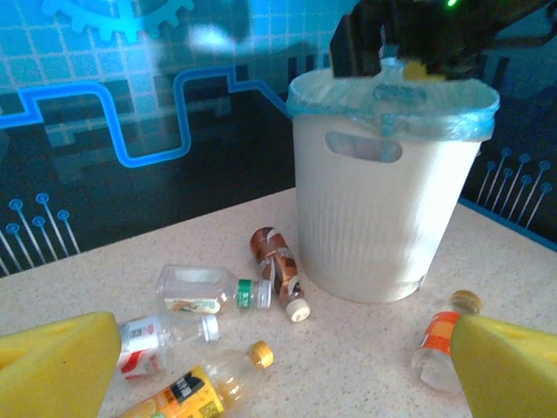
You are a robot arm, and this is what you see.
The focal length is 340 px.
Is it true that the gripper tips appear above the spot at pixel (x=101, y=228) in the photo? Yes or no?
No
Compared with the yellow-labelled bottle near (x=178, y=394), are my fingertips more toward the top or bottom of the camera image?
Top
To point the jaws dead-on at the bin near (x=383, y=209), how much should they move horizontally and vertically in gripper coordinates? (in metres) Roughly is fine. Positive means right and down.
[0.12, 0.12]
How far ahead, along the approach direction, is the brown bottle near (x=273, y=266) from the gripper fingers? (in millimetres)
359
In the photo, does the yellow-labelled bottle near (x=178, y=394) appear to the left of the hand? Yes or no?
Yes
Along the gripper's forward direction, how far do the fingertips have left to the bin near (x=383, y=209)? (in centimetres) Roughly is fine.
30
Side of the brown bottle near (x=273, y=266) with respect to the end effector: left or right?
left
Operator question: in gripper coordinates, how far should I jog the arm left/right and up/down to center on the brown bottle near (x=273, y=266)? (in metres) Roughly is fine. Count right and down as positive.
[-0.02, 0.24]
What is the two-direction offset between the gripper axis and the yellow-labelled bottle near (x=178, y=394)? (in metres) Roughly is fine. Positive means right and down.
[-0.11, 0.25]
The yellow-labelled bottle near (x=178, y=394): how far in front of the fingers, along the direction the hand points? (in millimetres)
152
